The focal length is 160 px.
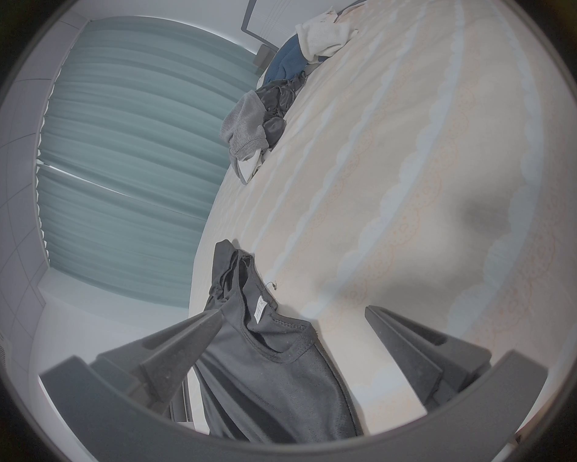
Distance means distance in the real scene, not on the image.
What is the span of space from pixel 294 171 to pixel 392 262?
0.599 ft

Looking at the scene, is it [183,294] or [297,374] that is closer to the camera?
[297,374]

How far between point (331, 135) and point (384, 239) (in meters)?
0.146

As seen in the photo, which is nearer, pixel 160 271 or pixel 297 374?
pixel 297 374

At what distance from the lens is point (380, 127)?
11.8 cm

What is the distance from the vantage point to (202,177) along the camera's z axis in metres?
1.373

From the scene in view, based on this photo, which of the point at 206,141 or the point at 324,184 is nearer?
the point at 324,184

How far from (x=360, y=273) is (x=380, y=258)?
18 mm

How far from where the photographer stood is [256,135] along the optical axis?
30.5 cm

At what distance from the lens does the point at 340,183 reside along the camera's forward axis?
0.478 ft

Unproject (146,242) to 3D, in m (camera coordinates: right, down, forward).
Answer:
(-1.628, 0.126, 1.436)

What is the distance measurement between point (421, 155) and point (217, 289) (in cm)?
38.8

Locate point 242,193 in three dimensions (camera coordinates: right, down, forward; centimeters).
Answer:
(-12.2, -10.0, 40.5)

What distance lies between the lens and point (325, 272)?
0.430 ft

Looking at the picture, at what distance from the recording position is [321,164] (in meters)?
0.176

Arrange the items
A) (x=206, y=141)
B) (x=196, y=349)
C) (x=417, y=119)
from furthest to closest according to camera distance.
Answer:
1. (x=206, y=141)
2. (x=417, y=119)
3. (x=196, y=349)

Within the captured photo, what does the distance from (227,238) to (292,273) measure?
32.4cm

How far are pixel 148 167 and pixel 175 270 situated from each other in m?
1.285

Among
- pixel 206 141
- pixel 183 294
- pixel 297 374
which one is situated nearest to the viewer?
pixel 297 374

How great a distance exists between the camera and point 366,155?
0.126 meters

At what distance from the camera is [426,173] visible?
0.261 ft

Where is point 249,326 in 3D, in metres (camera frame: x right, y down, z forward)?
(-0.050, 0.123, 0.182)

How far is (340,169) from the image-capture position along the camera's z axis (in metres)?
0.149
